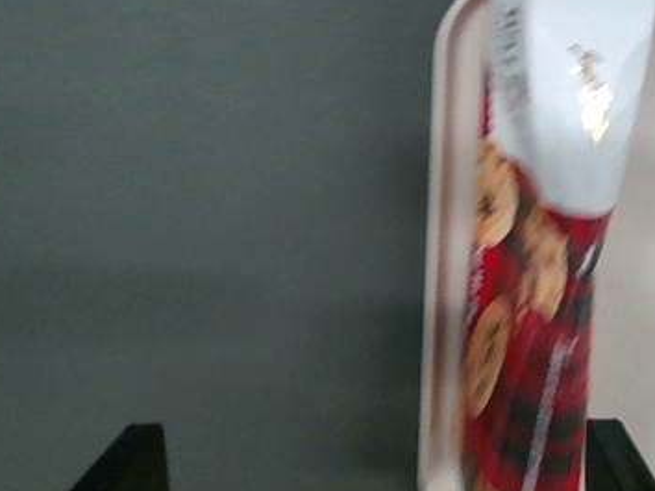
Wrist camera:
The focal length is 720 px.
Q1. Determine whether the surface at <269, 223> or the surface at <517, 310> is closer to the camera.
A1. surface at <517, 310>

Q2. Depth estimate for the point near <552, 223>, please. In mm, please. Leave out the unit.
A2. 234

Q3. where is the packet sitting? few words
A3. in the pale tray

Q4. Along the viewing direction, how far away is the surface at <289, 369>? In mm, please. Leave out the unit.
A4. 349

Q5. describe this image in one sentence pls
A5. A blurry wrist-cam view of a red and white packet with cookies pictured on it, lying in a pale tray on a dark grey surface, with black gripper tips at the bottom edge.

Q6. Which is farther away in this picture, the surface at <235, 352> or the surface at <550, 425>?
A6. surface at <235, 352>

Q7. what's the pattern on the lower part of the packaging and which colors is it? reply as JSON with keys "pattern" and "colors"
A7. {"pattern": "plaid", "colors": ["red", "black"]}

